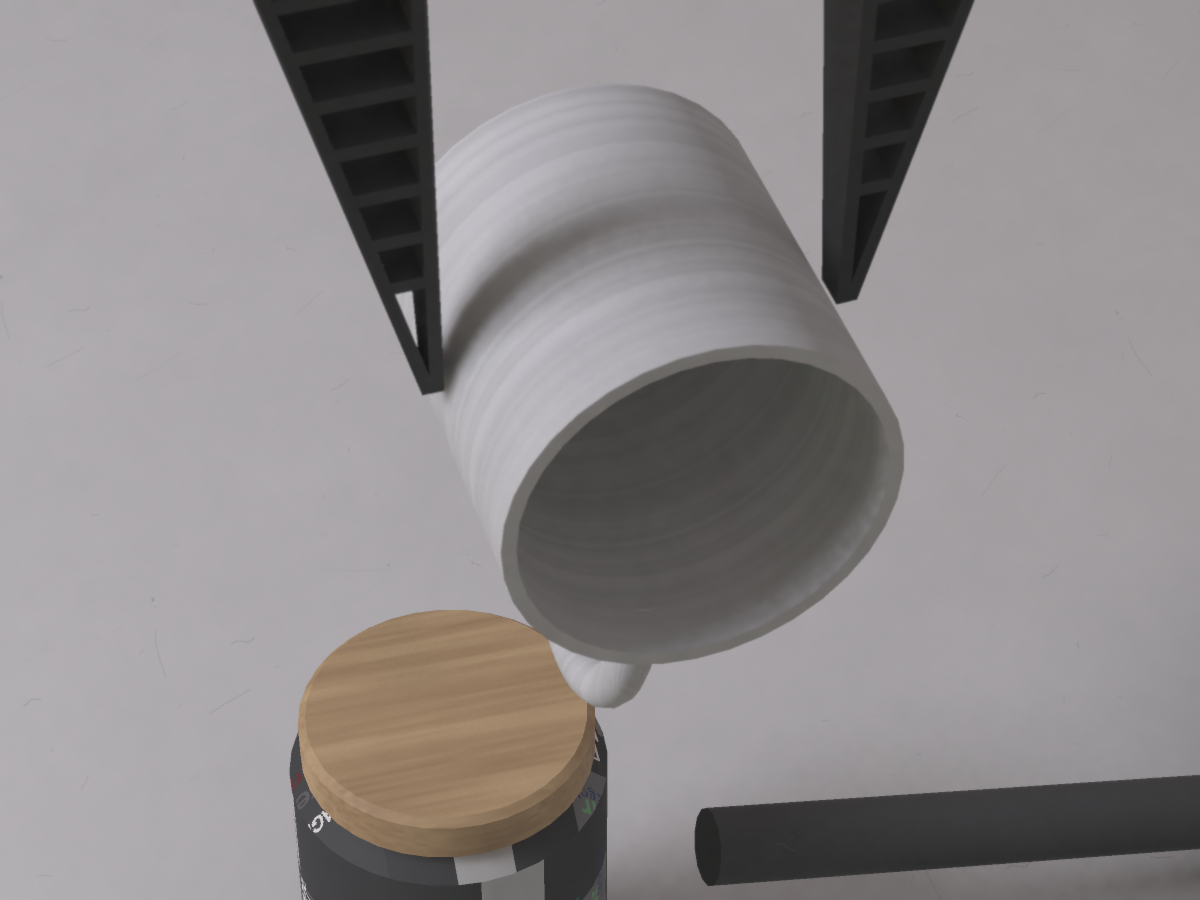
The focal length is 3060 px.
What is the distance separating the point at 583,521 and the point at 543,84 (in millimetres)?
632

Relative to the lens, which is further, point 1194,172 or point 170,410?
point 1194,172

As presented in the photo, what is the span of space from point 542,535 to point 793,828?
264 millimetres

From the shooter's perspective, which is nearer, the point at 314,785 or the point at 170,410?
the point at 314,785

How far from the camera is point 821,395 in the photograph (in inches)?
23.91

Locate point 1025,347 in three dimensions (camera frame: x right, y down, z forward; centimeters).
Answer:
(15.4, -3.7, 110.9)

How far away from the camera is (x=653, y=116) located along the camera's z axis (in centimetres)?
59.8

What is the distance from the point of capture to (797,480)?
2.003ft

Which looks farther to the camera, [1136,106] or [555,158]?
[1136,106]

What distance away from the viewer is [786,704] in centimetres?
97.9

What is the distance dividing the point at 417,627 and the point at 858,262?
25.6 cm

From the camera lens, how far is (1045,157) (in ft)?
3.917

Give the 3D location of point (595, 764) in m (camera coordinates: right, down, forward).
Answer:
(-0.001, 0.082, 0.800)

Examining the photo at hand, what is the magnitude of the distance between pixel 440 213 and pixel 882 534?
0.464 meters

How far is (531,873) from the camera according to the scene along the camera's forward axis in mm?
781

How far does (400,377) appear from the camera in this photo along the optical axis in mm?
1096

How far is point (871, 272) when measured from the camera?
1.141m
